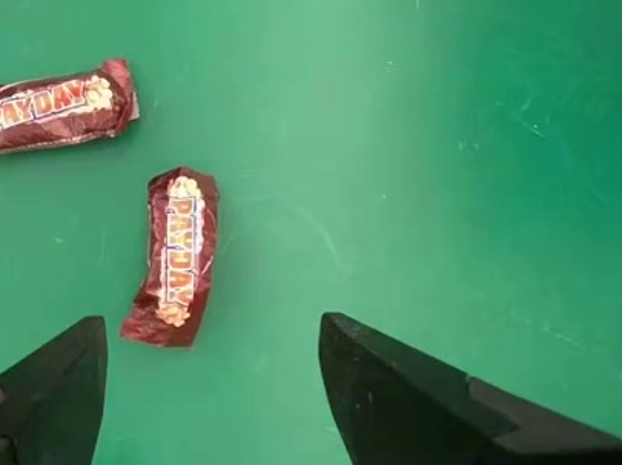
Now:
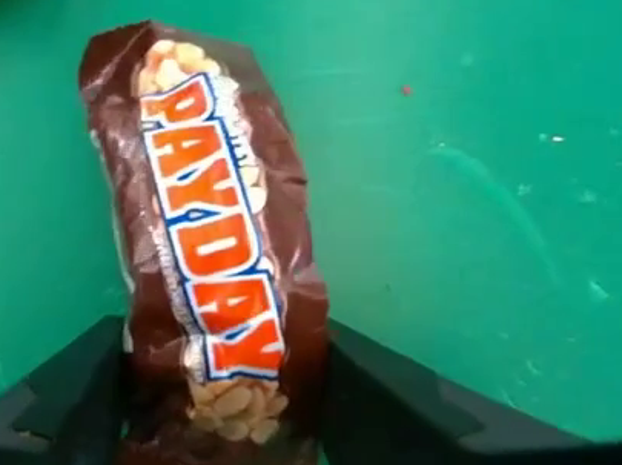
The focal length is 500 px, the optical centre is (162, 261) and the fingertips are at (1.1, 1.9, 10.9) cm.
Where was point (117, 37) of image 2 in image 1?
[165, 172]
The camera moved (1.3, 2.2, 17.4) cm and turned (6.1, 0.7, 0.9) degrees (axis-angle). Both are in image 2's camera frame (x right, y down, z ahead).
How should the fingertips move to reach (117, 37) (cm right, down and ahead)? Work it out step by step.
Match in image 1: (165, 172)
Lens distortion: small
With the camera's turn undone = (165, 172) rotated by (-6.1, -0.7, -0.9) degrees = (158, 226)
Shift in y = 226 - 37 = 189 px
Pixels from centre = 226 - 261 = -35 px
Depth = (focal length * move down - pixels from centre * move ahead) / shift = (500 * 2.2 - (-35) * 17.4) / 189 = (1100 - (-609)) / 189 = 1709 / 189 = 9.0 cm
Right of the camera = (x - centre x) * depth / focal length = (117 - 162) * 9.0 / 500 = -0.8 cm
Down from the camera = (y - centre y) * depth / focal length = (37 - 261) * 9.0 / 500 = -4.0 cm
From the fingertips = (right, down, depth) - fingertips = (-0.8, -4.0, 9.0) - (1.1, 1.9, 10.9) = (-1.9, -5.9, -1.9) cm
Between the fingers? no
